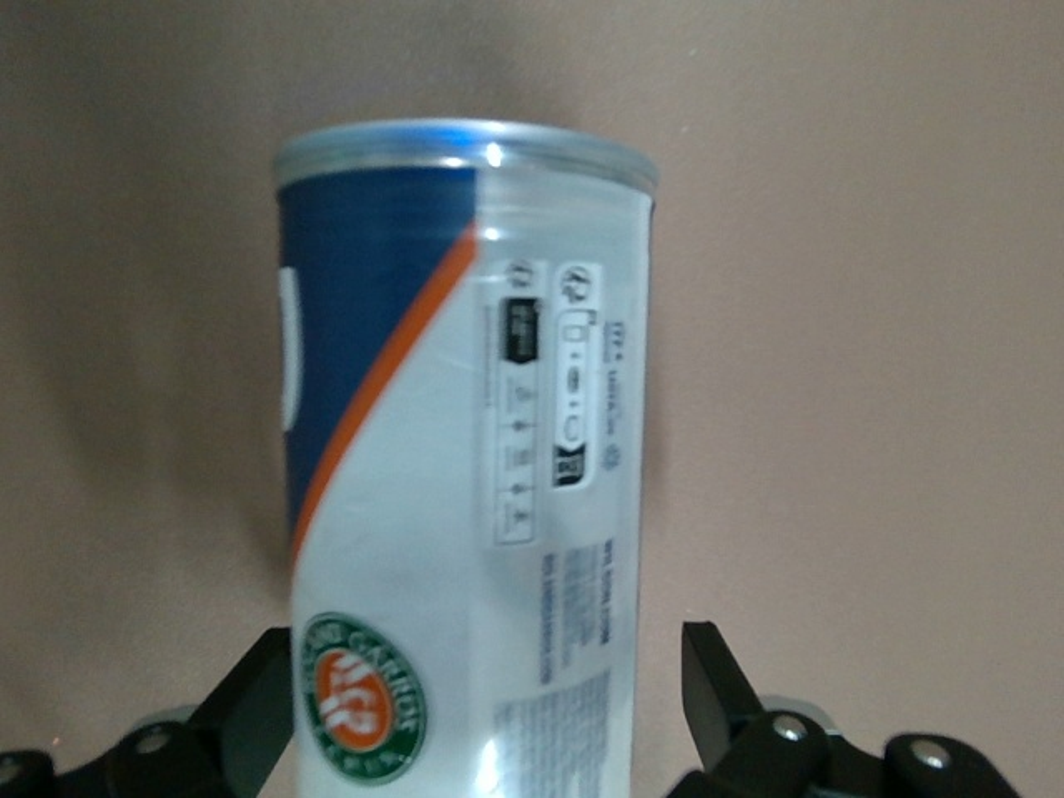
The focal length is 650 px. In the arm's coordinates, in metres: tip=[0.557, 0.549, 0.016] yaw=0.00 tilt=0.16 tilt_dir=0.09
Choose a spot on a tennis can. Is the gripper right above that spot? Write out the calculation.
Tennis can: pixel (464, 433)
Going straight down, the gripper lands at: (493, 635)
Offset right in the image: about -0.009 m
Offset up in the image: about 0.061 m
Image right, in the arm's axes = (cos(yaw), sin(yaw)) = (cos(0.00), sin(0.00)) = (1.000, 0.000)
Image up, in the arm's axes = (-sin(yaw), cos(yaw)) = (0.000, 1.000)
Move = offset right * image right + offset up * image up = -0.009 * (1.000, 0.000) + 0.061 * (0.000, 1.000) = (-0.009, 0.061) m
New position = tip + move = (0.557, 0.549) + (-0.009, 0.061) = (0.548, 0.610) m
Length of the move = sqrt((-0.009)^2 + 0.061^2) = 0.062 m
Lined up (within 0.02 m)? 0.062 >= 0.02, so no
